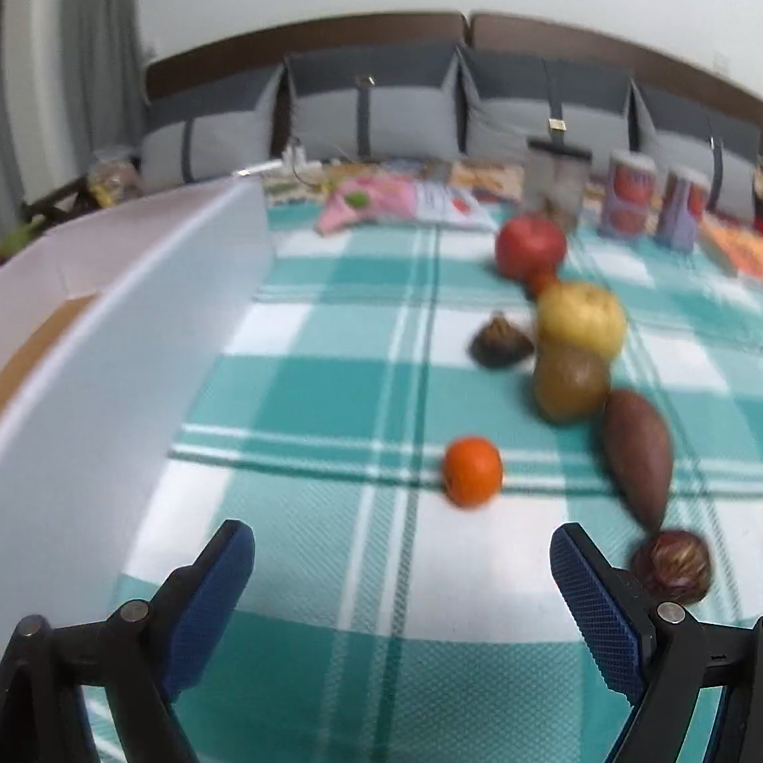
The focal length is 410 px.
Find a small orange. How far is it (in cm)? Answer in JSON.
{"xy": [471, 471], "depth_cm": 18.1}
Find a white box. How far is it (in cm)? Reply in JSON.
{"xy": [92, 400], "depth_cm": 15.2}
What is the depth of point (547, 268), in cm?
32.8
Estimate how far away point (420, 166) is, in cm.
102.9
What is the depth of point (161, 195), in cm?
32.0
